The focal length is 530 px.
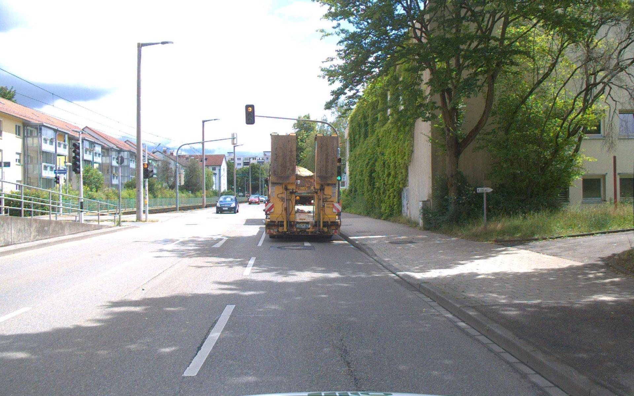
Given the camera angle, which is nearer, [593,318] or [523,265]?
[593,318]

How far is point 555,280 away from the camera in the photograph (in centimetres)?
870

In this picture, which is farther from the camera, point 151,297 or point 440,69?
point 440,69

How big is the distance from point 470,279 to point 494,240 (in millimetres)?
6015

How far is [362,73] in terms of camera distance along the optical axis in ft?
57.6

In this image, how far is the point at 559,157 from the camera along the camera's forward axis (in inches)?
723

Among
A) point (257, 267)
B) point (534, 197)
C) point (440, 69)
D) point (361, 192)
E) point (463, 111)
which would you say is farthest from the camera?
point (361, 192)

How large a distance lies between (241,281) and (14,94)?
255 feet

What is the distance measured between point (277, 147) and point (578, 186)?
1228cm

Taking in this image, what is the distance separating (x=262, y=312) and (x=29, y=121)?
56899mm

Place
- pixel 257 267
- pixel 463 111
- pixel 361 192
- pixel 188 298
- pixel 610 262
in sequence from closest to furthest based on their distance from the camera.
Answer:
1. pixel 188 298
2. pixel 610 262
3. pixel 257 267
4. pixel 463 111
5. pixel 361 192

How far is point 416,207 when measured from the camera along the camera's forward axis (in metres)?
23.9

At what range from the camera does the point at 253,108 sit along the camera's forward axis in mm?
29496

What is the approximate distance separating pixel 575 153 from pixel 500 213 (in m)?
3.20

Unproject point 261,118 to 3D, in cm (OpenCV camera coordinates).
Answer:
(-341, -409, 2991)

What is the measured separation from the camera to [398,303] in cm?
785

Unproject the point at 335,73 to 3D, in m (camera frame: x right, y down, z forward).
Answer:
(0.50, -4.29, 19.83)

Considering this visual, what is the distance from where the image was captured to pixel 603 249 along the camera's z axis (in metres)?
11.1

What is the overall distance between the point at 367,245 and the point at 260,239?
191 inches

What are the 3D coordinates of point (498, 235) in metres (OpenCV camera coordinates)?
(5.06, 1.11, 15.30)

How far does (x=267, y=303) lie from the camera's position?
781cm

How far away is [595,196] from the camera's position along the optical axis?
2126 centimetres

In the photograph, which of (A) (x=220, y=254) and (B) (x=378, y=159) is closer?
(A) (x=220, y=254)
